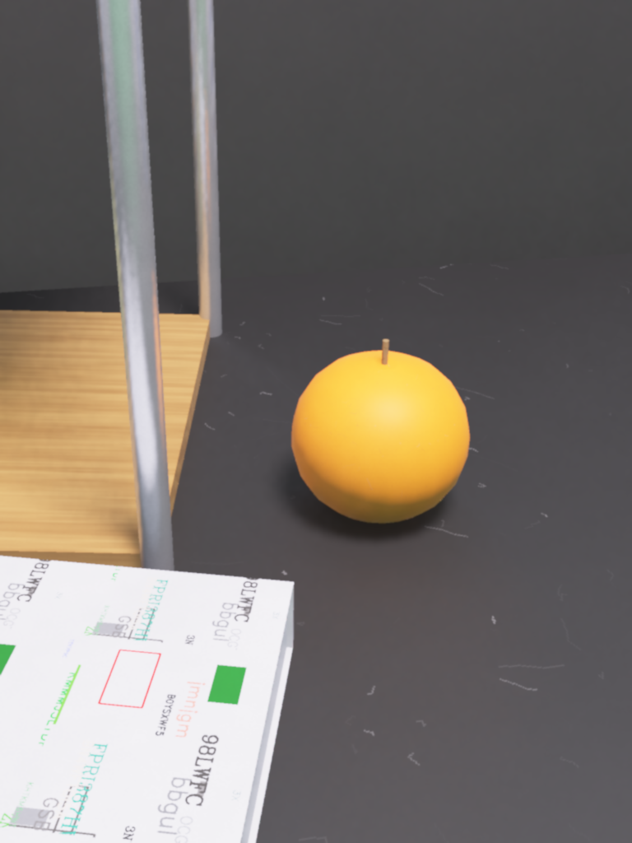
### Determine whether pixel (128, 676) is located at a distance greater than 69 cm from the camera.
no

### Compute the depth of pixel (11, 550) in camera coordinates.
40.2 cm

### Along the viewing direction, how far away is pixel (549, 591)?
40.5 cm

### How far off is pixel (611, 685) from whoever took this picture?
36.2 cm

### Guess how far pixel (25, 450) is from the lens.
46.3 cm

